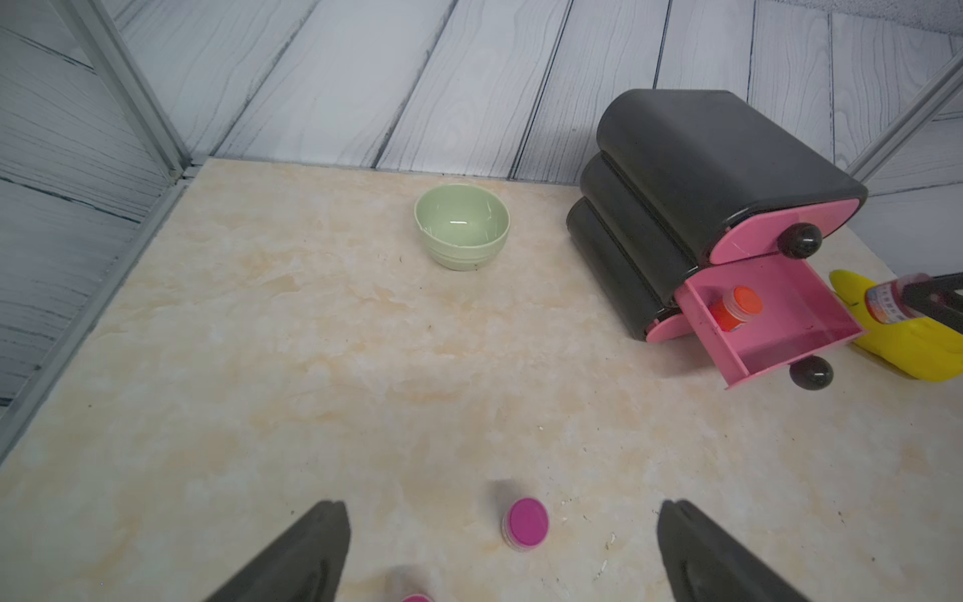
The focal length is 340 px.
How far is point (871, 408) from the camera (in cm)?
39.2
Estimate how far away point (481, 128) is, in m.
0.498
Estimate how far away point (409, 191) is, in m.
0.489
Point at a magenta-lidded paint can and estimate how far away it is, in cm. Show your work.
Location: (526, 517)
Endpoints: (502, 524), (548, 524)
Apparent span = 548 − 502 = 46 px
Physical span ≈ 3.5 cm
Depth = focal length × physical span ÷ apparent span = 340 × 3.5 ÷ 46 = 25.9 cm
